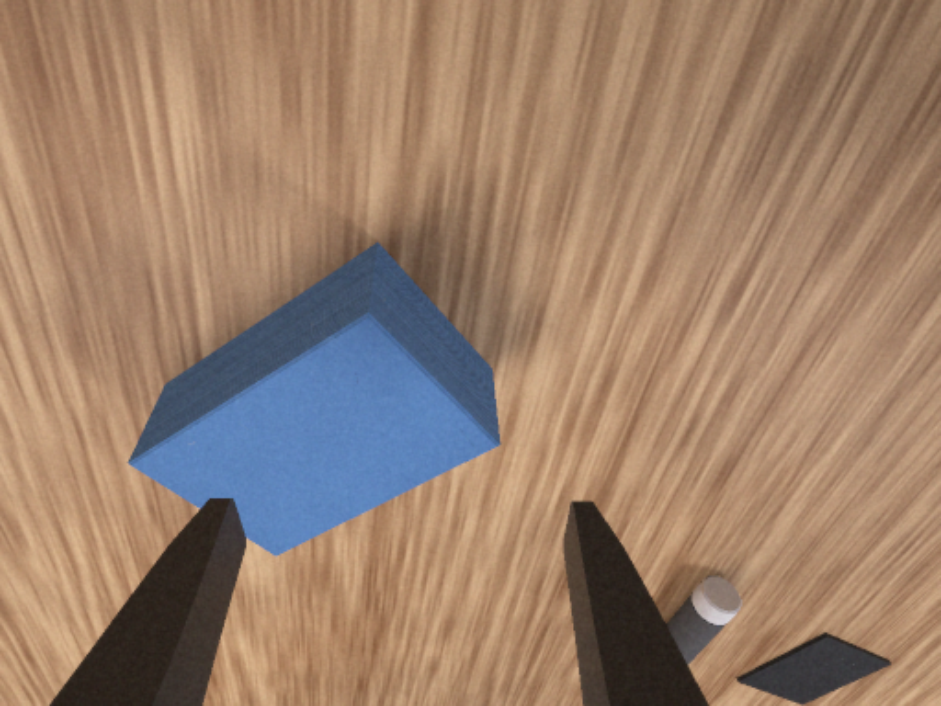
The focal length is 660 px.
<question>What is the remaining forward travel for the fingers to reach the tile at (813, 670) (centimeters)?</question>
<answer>8.0</answer>
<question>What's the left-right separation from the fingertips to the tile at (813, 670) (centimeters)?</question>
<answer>20.3 to the right</answer>
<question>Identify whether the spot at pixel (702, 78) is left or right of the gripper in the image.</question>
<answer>right</answer>
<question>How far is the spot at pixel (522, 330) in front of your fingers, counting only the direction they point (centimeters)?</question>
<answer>7.7</answer>
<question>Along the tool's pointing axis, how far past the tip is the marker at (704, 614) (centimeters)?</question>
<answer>6.4</answer>
